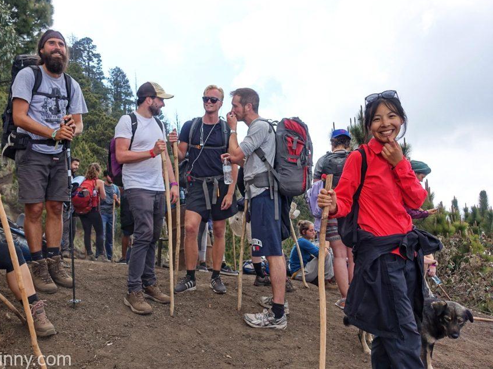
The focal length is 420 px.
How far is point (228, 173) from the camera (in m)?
5.160
